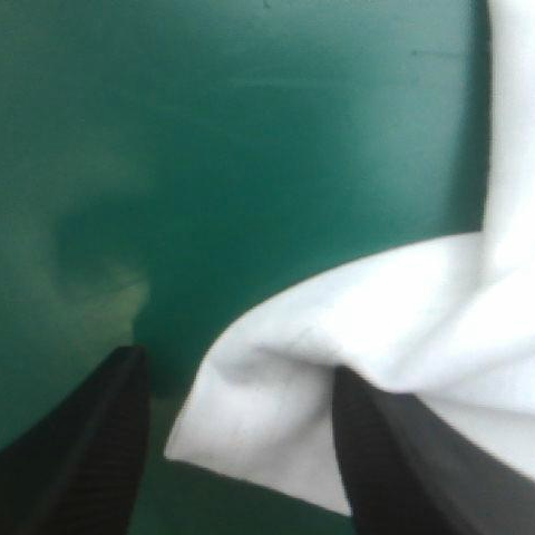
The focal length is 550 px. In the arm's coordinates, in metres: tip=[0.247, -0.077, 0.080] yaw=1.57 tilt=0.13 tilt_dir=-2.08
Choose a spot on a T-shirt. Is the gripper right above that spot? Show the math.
T-shirt: pixel (279, 407)
Going straight down, the gripper lands at: (248, 380)
Gap right in the picture ≈ 0.006 m
Gap up in the picture ≈ -0.007 m
Picture right, in the arm's axes = (cos(yaw), sin(yaw)) = (cos(1.57), sin(1.57)) = (0.001, 1.000)
Picture up, in the arm's axes = (-sin(yaw), cos(yaw)) = (-1.000, 0.001)
Move = gap right × picture right + gap up × picture up = 0.006 × (0.001, 1.000) + (-0.007) × (-1.000, 0.001) = (0.007, 0.006) m
Target = tip + move = (0.247, -0.077) + (0.007, 0.006) = (0.254, -0.071) m
Distance to move = √(0.007² + 0.006²) = 0.009 m
Lined up (within 0.02 m)? 0.009 < 0.02, so yes
